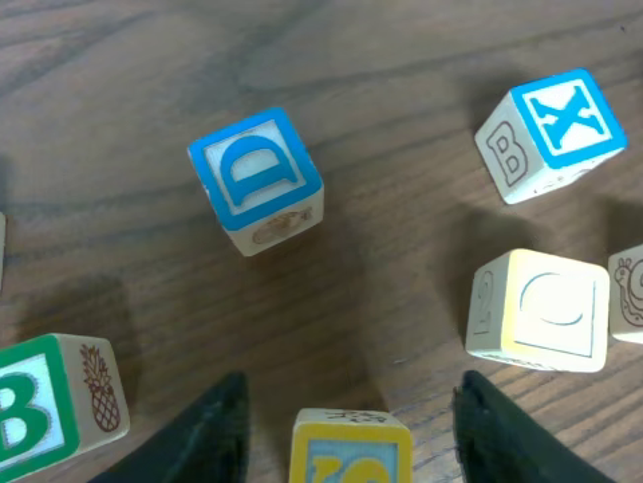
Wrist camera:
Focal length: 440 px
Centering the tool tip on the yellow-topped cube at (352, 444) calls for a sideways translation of 0.002 m to the right.
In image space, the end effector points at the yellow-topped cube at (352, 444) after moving down.
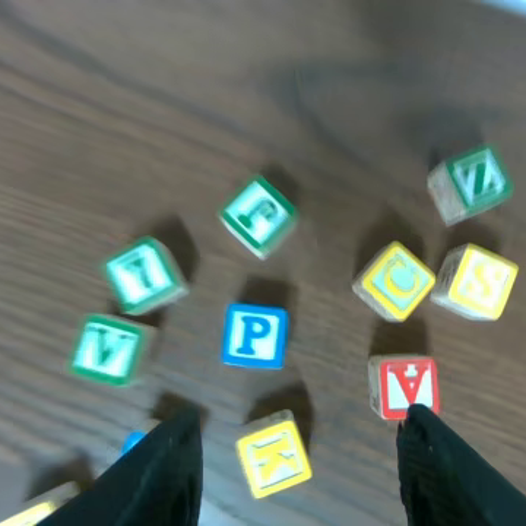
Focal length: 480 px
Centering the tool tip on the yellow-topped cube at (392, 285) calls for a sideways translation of 0.049 m to the right.
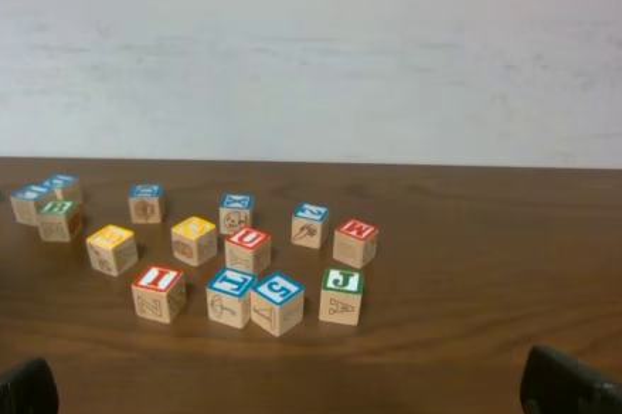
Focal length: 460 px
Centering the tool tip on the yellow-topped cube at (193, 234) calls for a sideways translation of 0.076 m to the left.
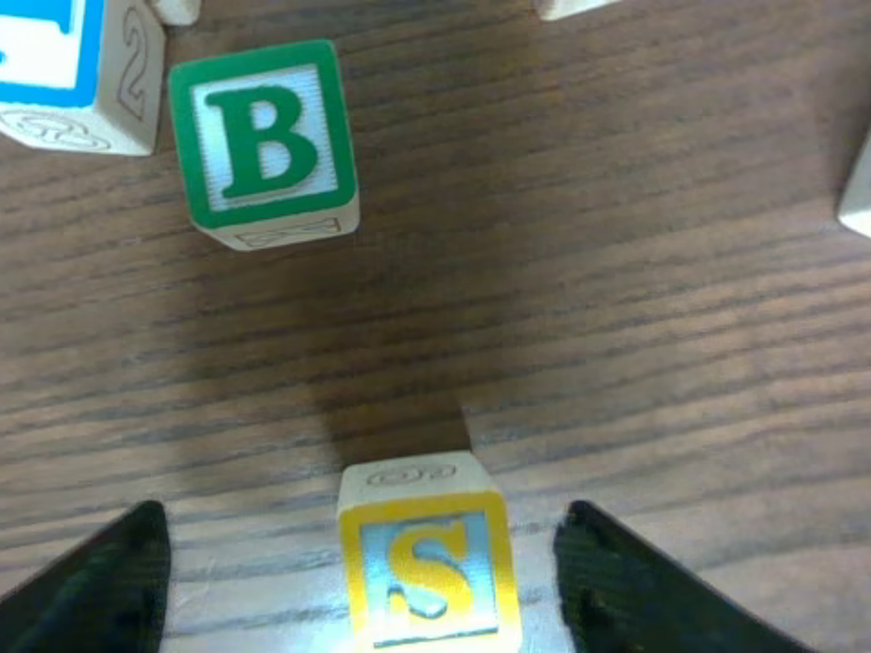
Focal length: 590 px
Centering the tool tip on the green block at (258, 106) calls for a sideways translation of 0.017 m to the left.
